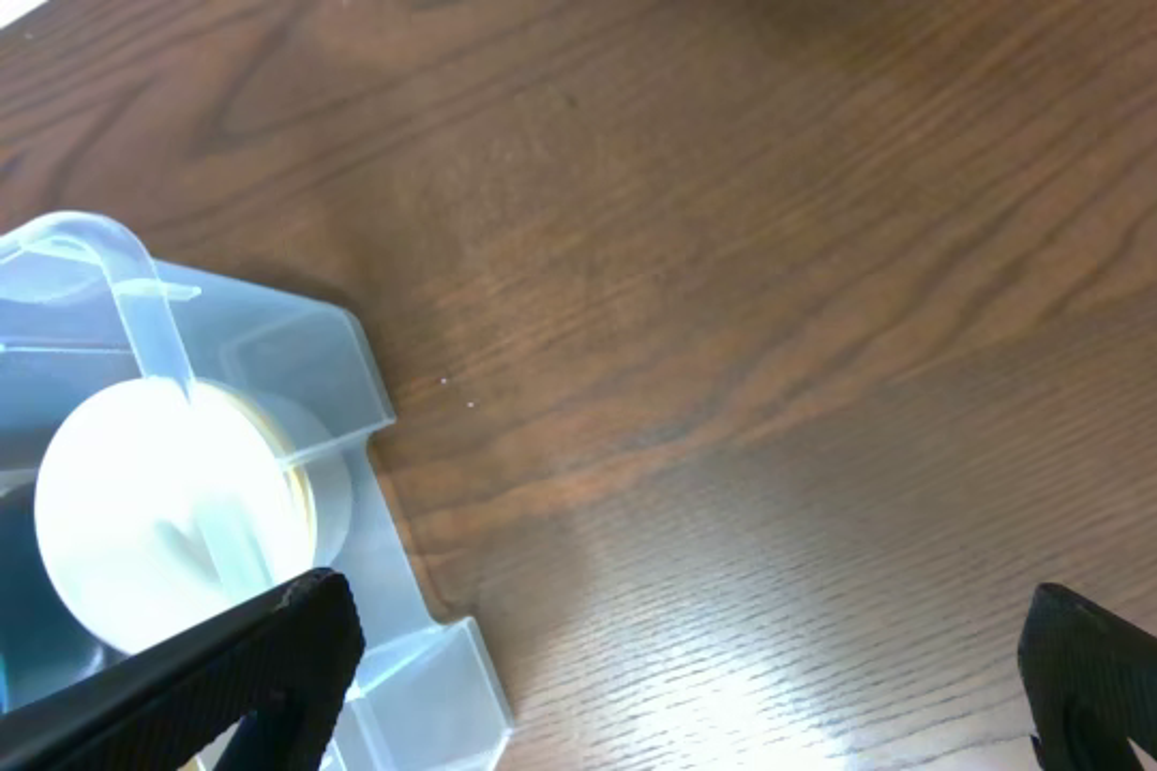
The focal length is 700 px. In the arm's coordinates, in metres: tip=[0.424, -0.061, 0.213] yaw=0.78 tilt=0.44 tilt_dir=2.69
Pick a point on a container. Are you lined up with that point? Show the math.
Container: at (311, 392)
Going straight down, the gripper lands at: (757, 451)
Gap right in the picture: about -0.205 m
Gap up in the picture: about 0.026 m
Picture right, in the arm's axes = (cos(yaw), sin(yaw)) = (cos(0.78), sin(0.78)) = (0.711, 0.703)
Picture up, in the arm's axes = (-sin(yaw), cos(yaw)) = (-0.703, 0.711)
Move = gap right * picture right + gap up * picture up = -0.205 * (0.711, 0.703) + 0.026 * (-0.703, 0.711) = (-0.164, -0.126) m
New position = tip + move = (0.424, -0.061) + (-0.164, -0.126) = (0.260, -0.187) m
Distance to move = sqrt((-0.164)^2 + (-0.126)^2) = 0.207 m
Lined up (within 0.02 m)? 0.207 >= 0.02, so no
